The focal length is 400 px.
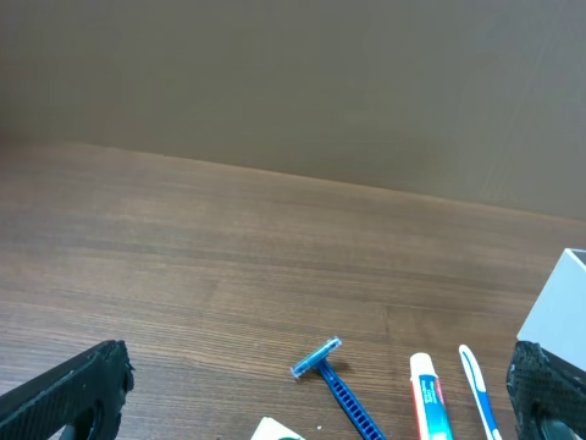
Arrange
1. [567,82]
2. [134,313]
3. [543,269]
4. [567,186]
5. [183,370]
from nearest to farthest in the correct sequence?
[183,370]
[134,313]
[543,269]
[567,82]
[567,186]

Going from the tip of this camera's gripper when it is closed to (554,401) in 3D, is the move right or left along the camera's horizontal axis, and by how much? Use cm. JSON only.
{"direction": "right", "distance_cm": 4.5}

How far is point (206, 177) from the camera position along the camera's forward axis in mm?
581

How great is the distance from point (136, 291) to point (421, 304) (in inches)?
10.57

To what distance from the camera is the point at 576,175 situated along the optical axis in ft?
1.917

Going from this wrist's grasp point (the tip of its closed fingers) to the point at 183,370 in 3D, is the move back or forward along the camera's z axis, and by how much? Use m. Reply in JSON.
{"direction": "forward", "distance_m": 0.197}

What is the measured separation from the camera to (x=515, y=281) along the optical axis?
44.1cm

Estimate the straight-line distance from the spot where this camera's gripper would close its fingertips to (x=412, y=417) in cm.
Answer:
22.5

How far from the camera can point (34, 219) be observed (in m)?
0.438

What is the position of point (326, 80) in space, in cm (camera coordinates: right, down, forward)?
(4.8, -19.6, 55.5)

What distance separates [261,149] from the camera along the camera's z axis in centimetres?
61.6

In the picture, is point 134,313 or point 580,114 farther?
point 580,114

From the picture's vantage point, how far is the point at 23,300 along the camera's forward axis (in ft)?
1.104

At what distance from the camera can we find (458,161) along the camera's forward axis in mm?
594

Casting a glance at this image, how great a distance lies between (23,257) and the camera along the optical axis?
38.3 cm

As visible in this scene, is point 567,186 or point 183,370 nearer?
point 183,370

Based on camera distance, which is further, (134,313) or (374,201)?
(374,201)

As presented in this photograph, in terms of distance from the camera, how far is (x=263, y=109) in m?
0.585

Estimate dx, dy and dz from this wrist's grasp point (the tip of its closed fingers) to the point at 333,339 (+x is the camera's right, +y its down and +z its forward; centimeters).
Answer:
(2.6, 5.8, 20.9)

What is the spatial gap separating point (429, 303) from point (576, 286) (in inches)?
5.28

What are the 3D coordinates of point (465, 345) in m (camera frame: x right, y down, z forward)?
(0.155, 0.112, 0.343)

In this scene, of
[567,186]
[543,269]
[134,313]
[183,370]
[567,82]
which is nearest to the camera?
[183,370]

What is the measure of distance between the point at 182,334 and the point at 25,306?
0.128 meters

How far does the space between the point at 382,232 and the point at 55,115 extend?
0.518 metres

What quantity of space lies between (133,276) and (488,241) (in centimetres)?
43.6

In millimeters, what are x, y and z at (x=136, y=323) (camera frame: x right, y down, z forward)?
(-126, 83, 328)

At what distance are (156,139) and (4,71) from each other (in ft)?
0.744
